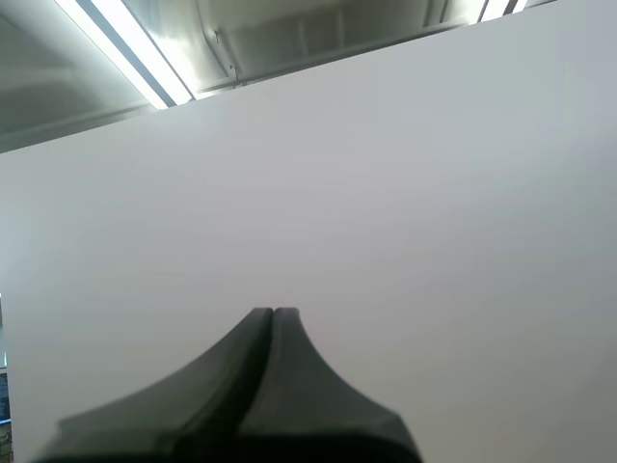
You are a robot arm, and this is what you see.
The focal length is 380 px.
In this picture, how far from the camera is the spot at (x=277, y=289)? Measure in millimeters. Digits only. 510
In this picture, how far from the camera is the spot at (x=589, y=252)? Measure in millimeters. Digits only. 469
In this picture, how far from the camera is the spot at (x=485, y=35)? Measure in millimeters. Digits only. 533
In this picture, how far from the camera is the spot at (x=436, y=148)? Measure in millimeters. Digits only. 518
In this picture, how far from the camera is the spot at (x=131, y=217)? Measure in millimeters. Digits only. 550
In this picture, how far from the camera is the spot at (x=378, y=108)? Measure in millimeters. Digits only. 534
